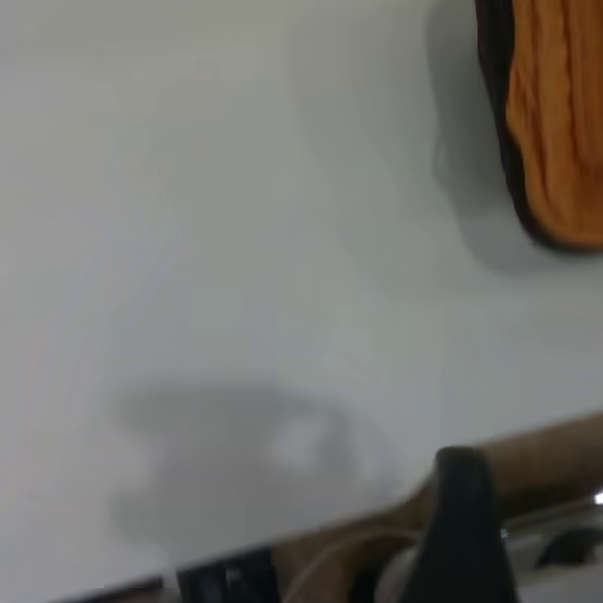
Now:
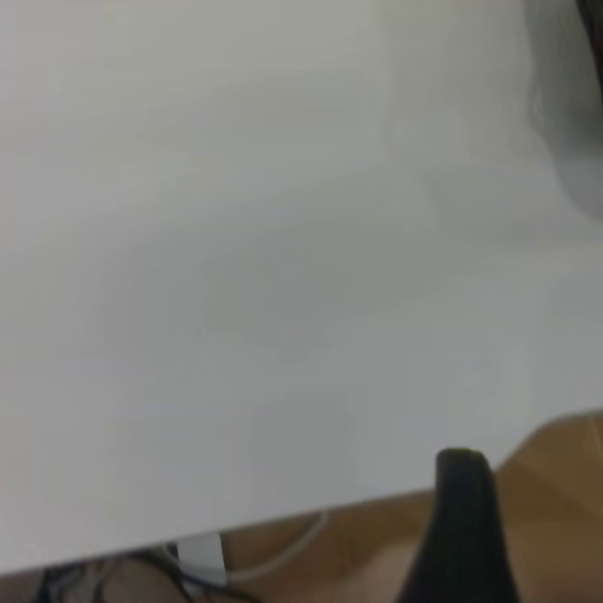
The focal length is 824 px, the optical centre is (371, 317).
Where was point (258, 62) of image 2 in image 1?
[163, 139]
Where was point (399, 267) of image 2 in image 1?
[321, 365]
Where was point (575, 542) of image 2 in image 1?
hidden
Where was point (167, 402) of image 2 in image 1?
[107, 523]
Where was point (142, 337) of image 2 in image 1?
[74, 459]
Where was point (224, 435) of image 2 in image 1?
[164, 551]
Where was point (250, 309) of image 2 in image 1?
[178, 420]
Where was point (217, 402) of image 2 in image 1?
[155, 519]
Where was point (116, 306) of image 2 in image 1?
[44, 428]
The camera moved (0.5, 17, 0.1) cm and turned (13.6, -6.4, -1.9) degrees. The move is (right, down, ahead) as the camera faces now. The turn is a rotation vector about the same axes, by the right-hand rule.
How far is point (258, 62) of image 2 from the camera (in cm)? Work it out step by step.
In image 1: (163, 139)
Lens distortion: small
With the camera's turn undone = (163, 139) rotated by (-13.6, 6.4, 1.9) degrees = (265, 334)
Parallax in y = 334 − 62 = 272 px
Pixels from centre = 334 − 317 = 17 px
Depth = (focal length × move down − pixels from centre × move ahead) / parallax = (824 × 17 − 17 × 0.1) / 272 = (14008 − 1.7) / 272 = 14006.3 / 272 = 51.5 cm
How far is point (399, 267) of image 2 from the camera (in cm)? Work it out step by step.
In image 1: (321, 365)
Lens distortion: small
With the camera's turn undone = (321, 365) rotated by (-13.6, 6.4, 1.9) degrees = (408, 568)
Parallax in y = 568 − 267 = 301 px
Pixels from centre = 568 − 317 = 251 px
Depth = (focal length × move down − pixels from centre × move ahead) / parallax = (824 × 17 − 251 × 0.1) / 301 = (14008 − 25.1) / 301 = 13982.9 / 301 = 46.5 cm
